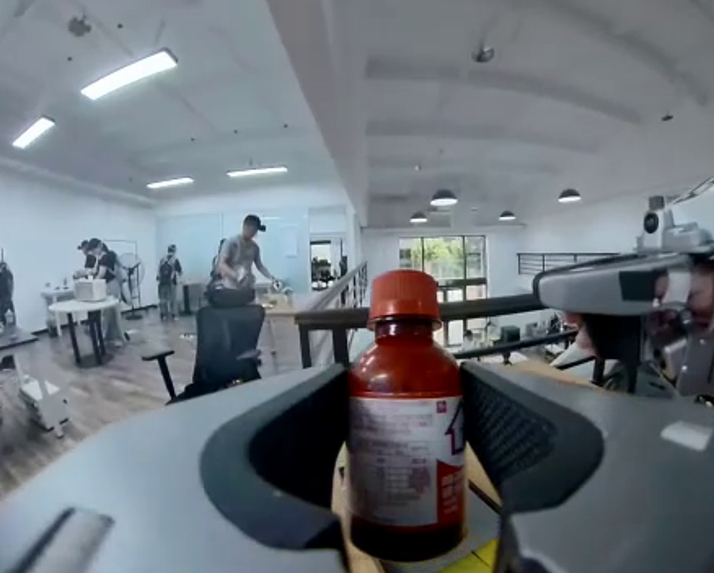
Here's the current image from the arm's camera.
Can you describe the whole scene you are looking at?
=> A brown bottle with an orange-red cap and a printed label sits between two grey gripper jaws with dark pads. Behind it is a bright, white-walled workspace with a wooden-look floor, where several people stand near tables. Dark railings overlook a lower area with a tall window and greenery outside.
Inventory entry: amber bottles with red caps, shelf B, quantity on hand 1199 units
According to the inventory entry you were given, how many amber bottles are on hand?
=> The entry lists 1199 units on hand.
Which has more distance from the camera: the small bottle near <406, 449> or the railing near <502, 309>?
=> Seen from the camera, of the railing near <502, 309> and the small bottle near <406, 449> the further one is the railing.
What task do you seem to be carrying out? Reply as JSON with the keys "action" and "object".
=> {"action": "grasping", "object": "bottle with an orange-red cap"}
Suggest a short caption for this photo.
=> Gripper holding a red-capped bottle
